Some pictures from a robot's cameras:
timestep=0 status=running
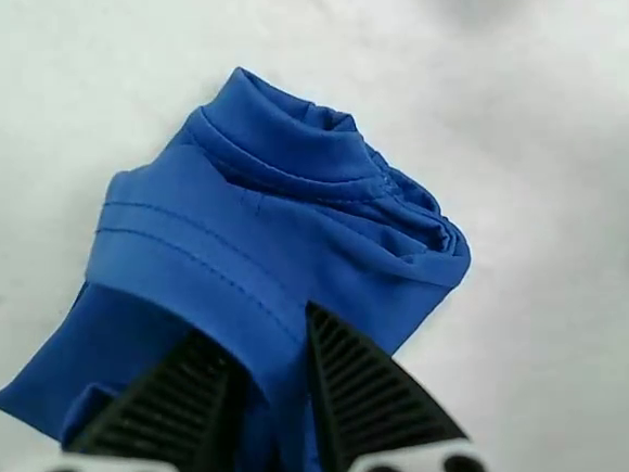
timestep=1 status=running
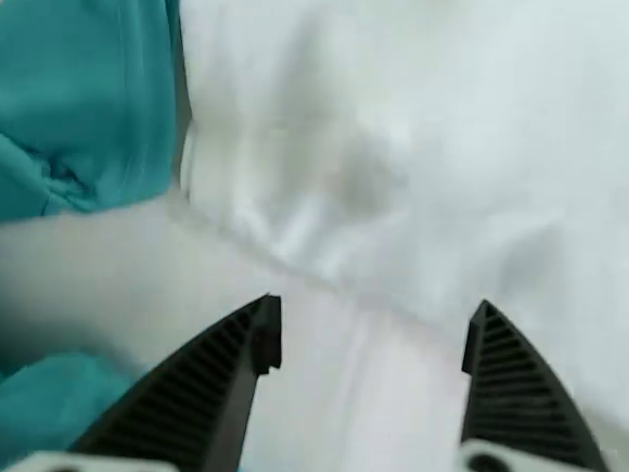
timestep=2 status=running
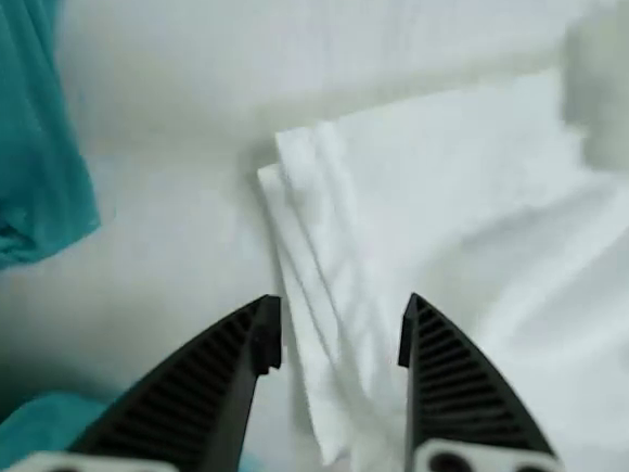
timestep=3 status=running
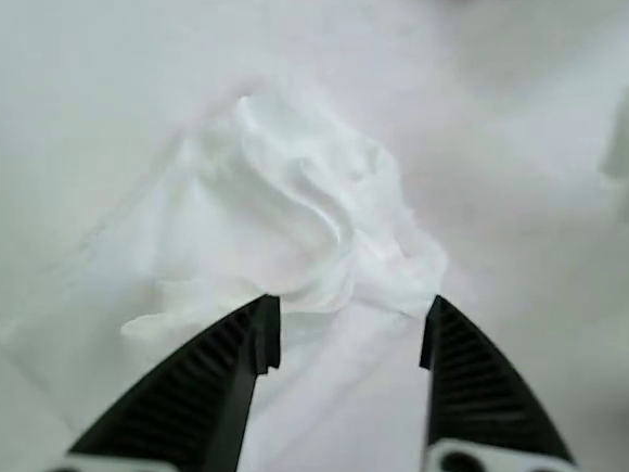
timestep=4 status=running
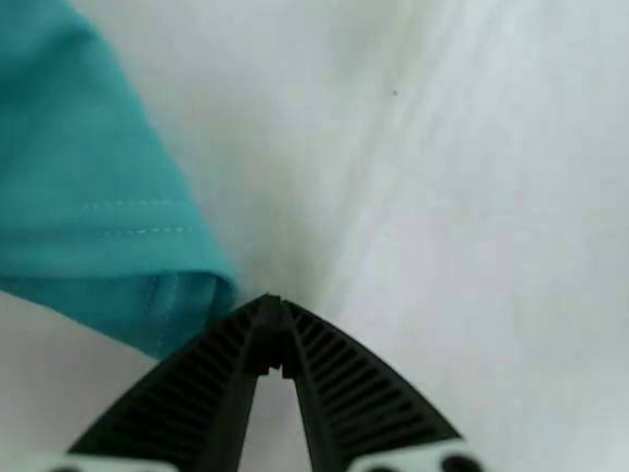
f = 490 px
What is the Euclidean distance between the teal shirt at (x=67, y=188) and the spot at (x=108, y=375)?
Best guess: 5.5 cm.

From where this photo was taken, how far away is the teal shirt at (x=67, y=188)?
Around 11.1 cm.

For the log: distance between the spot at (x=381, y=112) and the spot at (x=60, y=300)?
~9.0 cm

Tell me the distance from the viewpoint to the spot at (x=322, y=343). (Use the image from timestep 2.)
About 18.6 cm.

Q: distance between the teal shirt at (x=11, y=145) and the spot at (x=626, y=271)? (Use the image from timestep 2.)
Around 20.8 cm.

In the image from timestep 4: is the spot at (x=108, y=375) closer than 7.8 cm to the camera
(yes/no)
No.

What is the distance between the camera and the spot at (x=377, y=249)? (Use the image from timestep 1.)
About 18.0 cm from the camera.

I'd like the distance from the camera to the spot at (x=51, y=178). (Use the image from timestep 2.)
Somewhere near 15.3 cm.

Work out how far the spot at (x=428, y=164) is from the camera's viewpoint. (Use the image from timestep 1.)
17.2 cm from the camera.

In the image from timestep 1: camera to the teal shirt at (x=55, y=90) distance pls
16.0 cm or so.

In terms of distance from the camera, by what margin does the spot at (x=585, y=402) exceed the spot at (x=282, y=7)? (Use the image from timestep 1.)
Depth difference is 3.0 cm.

